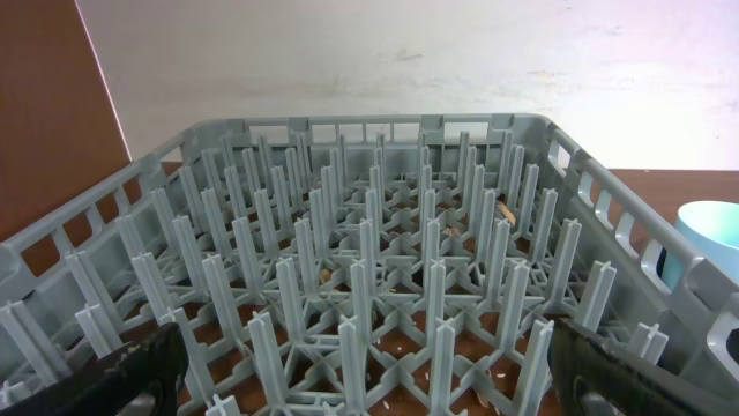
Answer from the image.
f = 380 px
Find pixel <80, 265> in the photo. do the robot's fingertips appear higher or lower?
Lower.
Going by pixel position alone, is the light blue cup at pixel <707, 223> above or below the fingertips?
Above.
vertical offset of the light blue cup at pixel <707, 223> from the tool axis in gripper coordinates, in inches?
Down by 3 in.
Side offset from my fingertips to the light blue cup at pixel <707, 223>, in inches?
Right by 11 in.
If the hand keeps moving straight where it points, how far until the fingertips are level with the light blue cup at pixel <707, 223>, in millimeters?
~207 mm.
